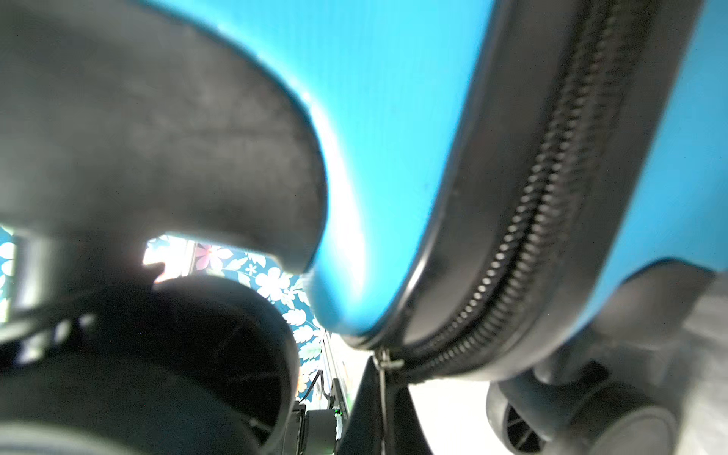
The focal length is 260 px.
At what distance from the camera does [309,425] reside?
1.512ft

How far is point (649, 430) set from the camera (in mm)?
86

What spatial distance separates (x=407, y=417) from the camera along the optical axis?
0.214ft

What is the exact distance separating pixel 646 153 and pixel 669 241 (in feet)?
0.076

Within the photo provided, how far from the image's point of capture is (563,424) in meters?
0.088

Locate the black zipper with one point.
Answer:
[512,256]

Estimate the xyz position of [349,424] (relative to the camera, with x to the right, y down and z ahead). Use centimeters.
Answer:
(-0.8, 4.9, 6.5)

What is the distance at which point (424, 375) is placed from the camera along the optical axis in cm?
7.0

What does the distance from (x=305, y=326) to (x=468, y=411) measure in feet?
2.177

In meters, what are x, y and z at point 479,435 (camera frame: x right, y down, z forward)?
(0.071, 0.148, 0.186)

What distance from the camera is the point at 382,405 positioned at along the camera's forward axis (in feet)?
0.228

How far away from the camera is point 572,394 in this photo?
8.9 cm

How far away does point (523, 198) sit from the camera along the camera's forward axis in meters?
0.052
